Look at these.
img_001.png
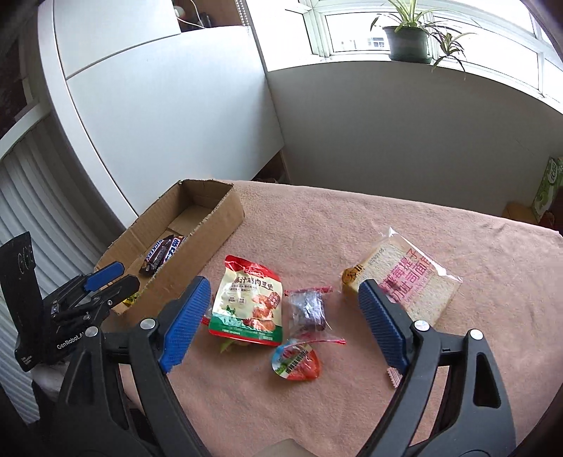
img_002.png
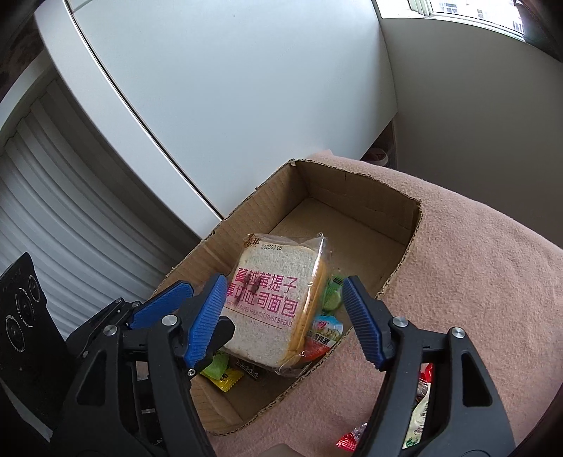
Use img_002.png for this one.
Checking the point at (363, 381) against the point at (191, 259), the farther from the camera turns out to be the point at (191, 259).
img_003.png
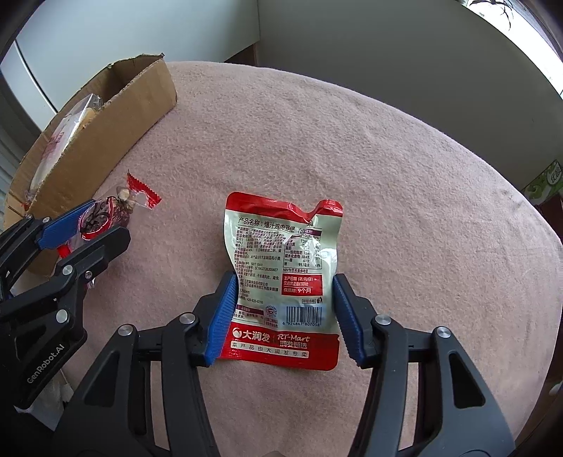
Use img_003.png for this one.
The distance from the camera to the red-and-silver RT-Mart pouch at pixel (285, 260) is 11.2 cm.
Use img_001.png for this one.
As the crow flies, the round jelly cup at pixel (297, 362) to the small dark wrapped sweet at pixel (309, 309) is 5.3 cm.
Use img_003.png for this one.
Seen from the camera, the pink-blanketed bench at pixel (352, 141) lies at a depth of 16.7 cm.
